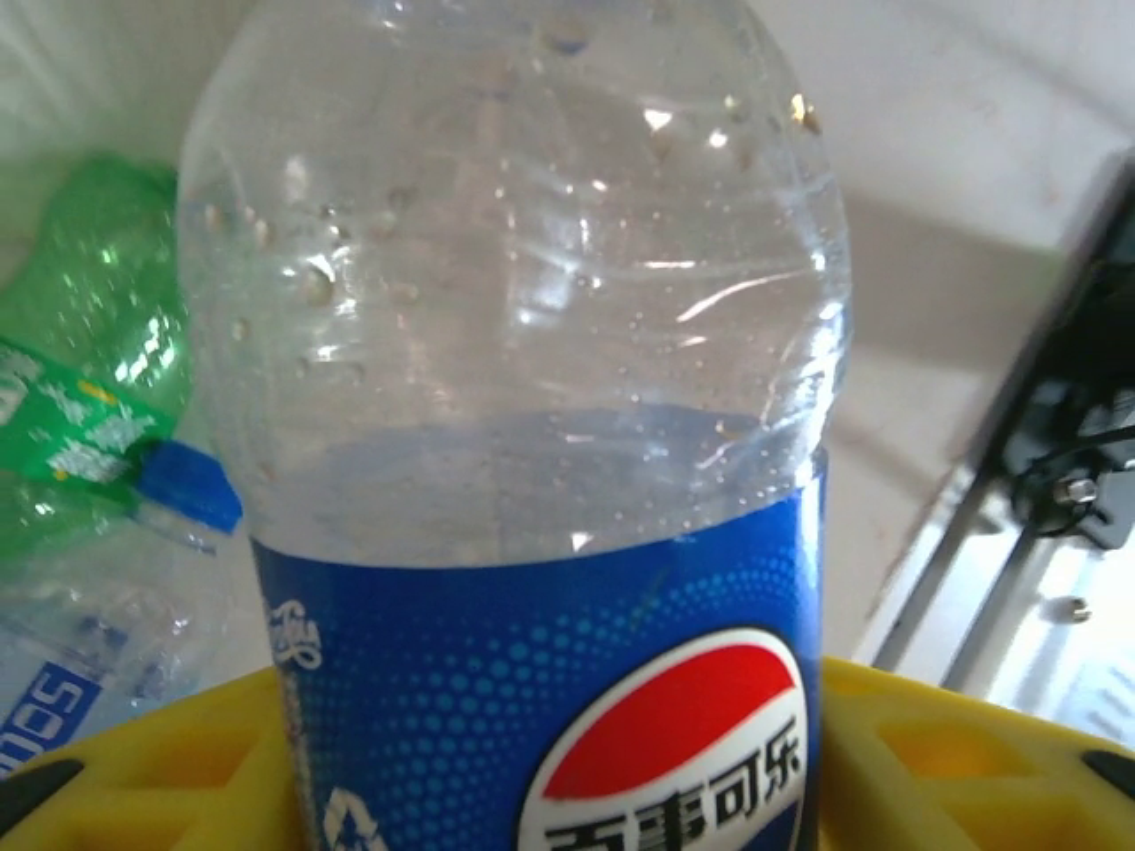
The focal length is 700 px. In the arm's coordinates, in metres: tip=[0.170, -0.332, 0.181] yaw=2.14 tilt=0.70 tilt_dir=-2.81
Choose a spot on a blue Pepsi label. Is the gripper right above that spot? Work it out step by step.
Blue Pepsi label: at (408, 727)
Spot straight below the gripper: (580, 683)
Offset right in the image ≈ -0.020 m
Offset up in the image ≈ 0.004 m
Image right, in the arm's axes = (cos(yaw), sin(yaw)) = (cos(2.14), sin(2.14)) = (-0.539, 0.842)
Image up, in the arm's axes = (-sin(yaw), cos(yaw)) = (-0.842, -0.539)
Move = offset right · image right + offset up · image up = -0.020 · (-0.539, 0.842) + 0.004 · (-0.842, -0.539) = (0.007, -0.019) m
Target = tip + move = (0.170, -0.332) + (0.007, -0.019) = (0.177, -0.351) m
Distance to move = √(0.007² + (-0.019)²) = 0.02025 m
Lined up (within 0.02 m)? 0.02025 ≥ 0.02, so no
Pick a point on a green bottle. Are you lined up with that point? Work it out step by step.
Green bottle: at (93, 311)
Spot straight below the gripper: (580, 683)
Offset right in the image ≈ -0.118 m
Offset up in the image ≈ 0.090 m
Image right, in the arm's axes = (cos(yaw), sin(yaw)) = (cos(2.14), sin(2.14)) = (-0.539, 0.842)
Image up, in the arm's axes = (-sin(yaw), cos(yaw)) = (-0.842, -0.539)
Move = offset right · image right + offset up · image up = -0.118 · (-0.539, 0.842) + 0.090 · (-0.842, -0.539) = (-0.012, -0.148) m
Target = tip + move = (0.170, -0.332) + (-0.012, -0.148) = (0.158, -0.480) m
Distance to move = √((-0.012)² + (-0.148)²) = 0.148 m
Lined up (within 0.02 m)? 0.148 ≥ 0.02, so no
